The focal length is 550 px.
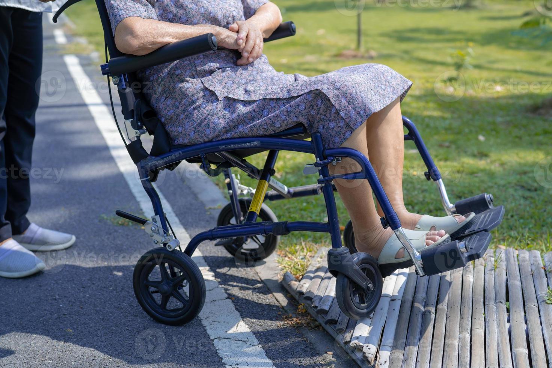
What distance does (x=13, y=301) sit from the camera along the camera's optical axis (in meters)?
2.57

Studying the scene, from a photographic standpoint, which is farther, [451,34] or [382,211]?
[451,34]

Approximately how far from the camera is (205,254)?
10.0 feet

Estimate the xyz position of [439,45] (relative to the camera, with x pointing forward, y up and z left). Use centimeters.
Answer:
(1063, 268, -317)

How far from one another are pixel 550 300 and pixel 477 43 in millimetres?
9732

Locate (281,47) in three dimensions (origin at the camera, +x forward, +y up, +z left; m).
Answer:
(9.91, 2.45, -0.10)

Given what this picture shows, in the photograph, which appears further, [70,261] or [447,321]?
[70,261]

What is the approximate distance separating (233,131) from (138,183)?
208cm

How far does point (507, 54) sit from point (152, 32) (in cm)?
926

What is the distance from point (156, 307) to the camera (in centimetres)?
241

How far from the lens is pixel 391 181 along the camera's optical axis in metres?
2.29

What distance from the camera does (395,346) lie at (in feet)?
6.80

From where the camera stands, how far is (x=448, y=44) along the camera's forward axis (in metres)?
10.7

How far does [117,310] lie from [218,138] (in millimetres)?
969

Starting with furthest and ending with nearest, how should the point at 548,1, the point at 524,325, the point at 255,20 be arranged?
the point at 548,1
the point at 255,20
the point at 524,325

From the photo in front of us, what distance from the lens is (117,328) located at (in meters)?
2.37

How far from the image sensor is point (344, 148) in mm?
2004

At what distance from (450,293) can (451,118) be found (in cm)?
369

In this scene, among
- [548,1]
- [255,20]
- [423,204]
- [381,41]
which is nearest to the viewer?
[255,20]

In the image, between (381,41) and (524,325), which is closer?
(524,325)

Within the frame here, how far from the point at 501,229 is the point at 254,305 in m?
1.65

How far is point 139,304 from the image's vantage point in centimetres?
253

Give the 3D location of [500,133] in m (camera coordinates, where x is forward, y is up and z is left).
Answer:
(5.23, 0.48, -2.14)
